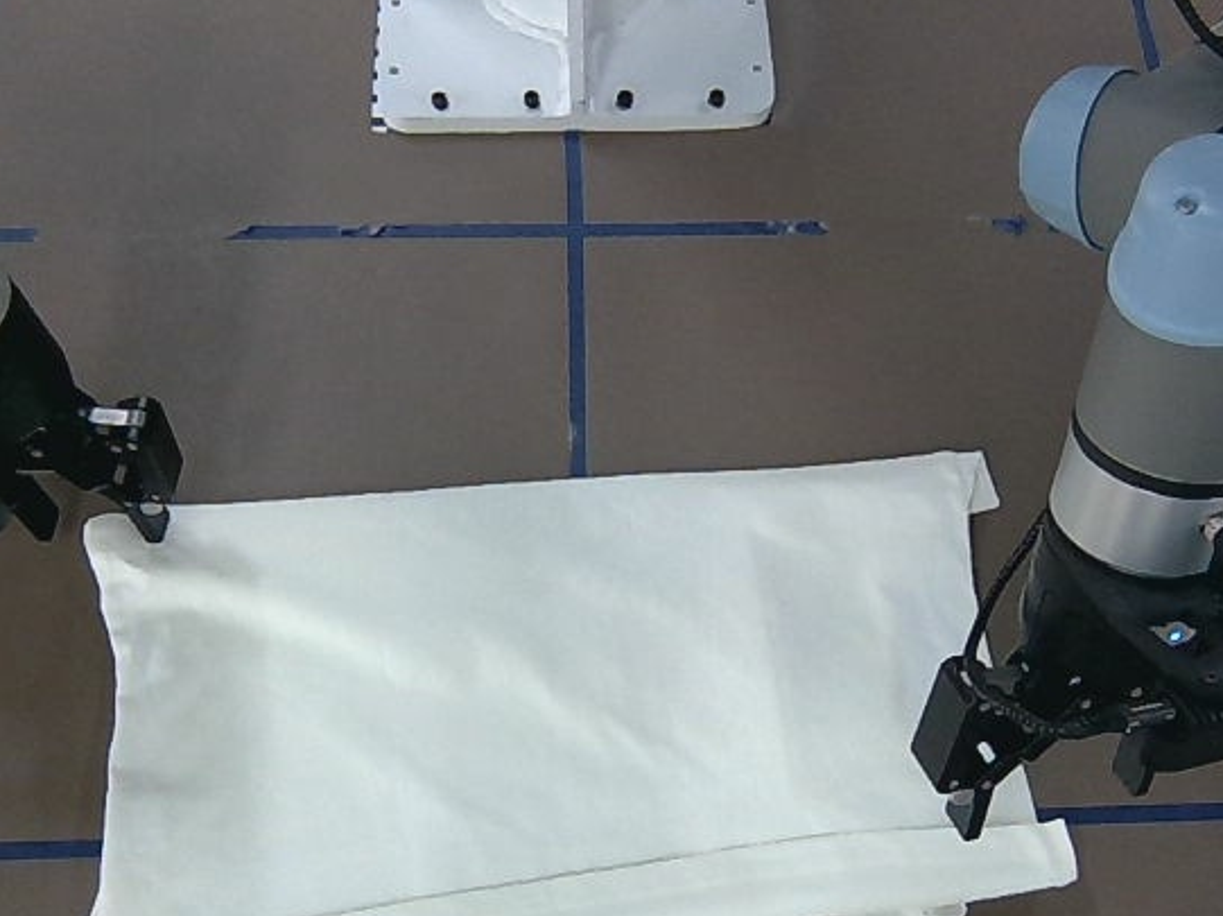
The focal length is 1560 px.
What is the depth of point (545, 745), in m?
0.847
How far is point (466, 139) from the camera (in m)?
1.021
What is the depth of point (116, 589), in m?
0.855
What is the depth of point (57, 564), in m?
0.884
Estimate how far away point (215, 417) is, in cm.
93.0
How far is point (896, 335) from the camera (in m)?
0.975
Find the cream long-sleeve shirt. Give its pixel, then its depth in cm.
(392, 774), 82.9 cm
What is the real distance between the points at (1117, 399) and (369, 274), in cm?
55.8
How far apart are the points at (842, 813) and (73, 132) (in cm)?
66.4
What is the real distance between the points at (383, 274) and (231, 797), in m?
0.349
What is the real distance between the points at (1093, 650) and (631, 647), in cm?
30.7
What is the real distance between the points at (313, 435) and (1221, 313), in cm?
56.8
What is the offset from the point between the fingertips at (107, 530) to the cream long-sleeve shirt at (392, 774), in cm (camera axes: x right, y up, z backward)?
16.7, -13.2, 4.2
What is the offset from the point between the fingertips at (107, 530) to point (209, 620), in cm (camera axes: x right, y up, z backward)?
6.3, -5.1, 1.9
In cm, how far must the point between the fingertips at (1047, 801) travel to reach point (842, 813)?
12.1
